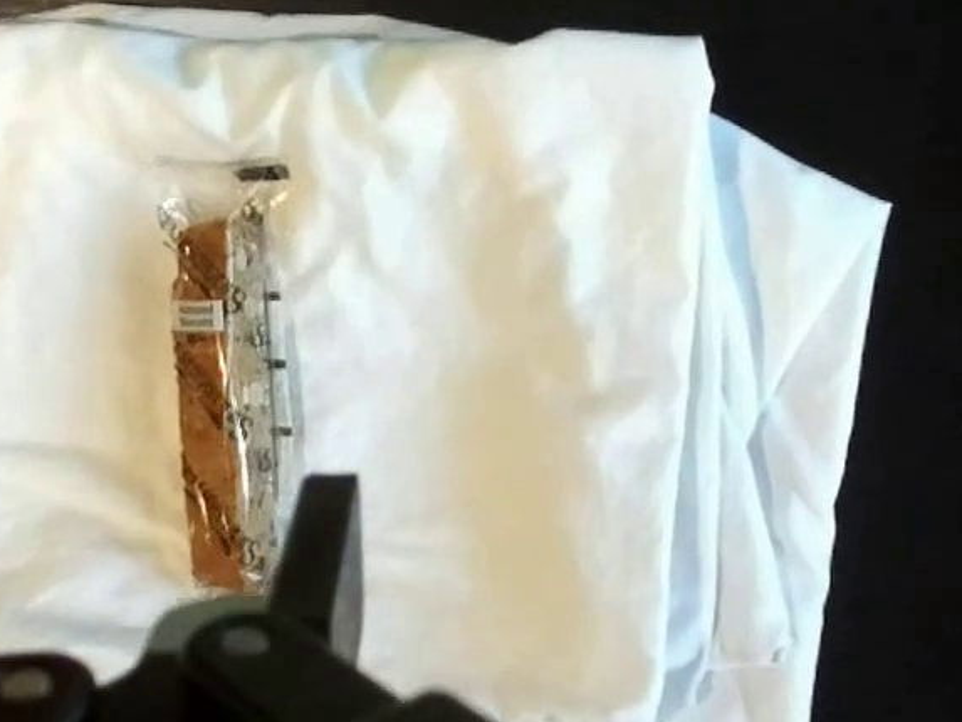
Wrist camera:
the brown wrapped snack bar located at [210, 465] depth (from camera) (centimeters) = 42
